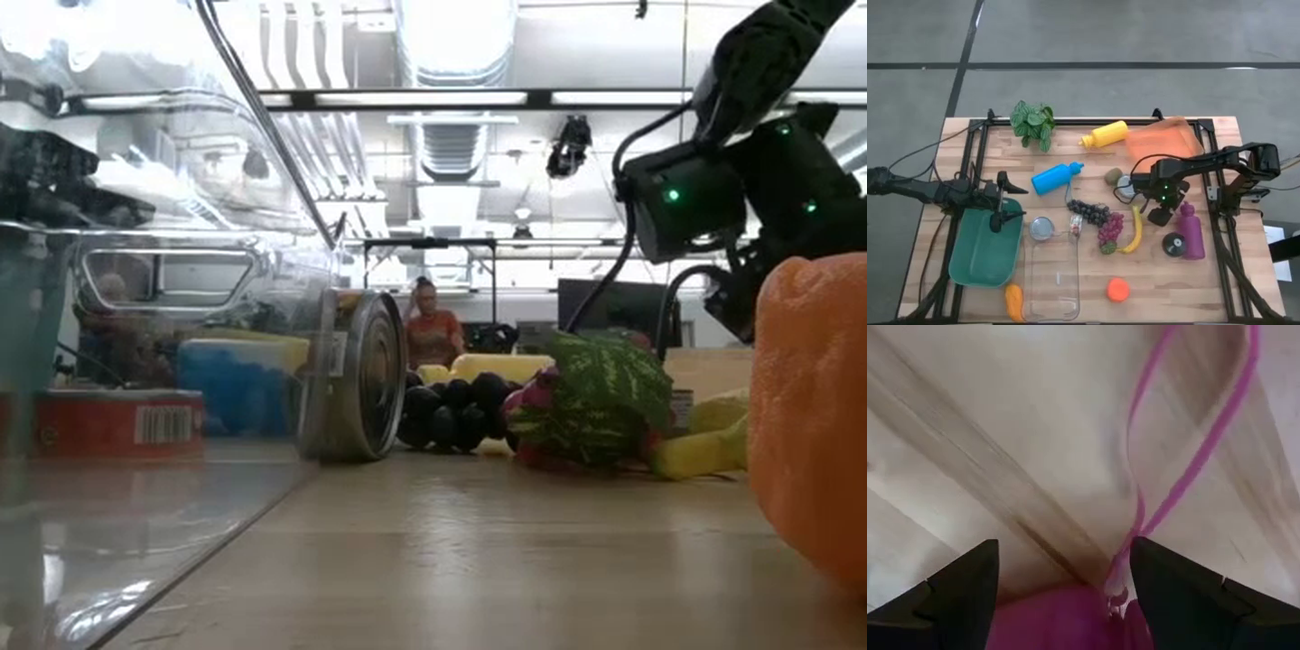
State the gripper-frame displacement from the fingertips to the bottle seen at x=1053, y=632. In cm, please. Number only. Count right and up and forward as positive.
[-0.6, -3.6, 0.3]
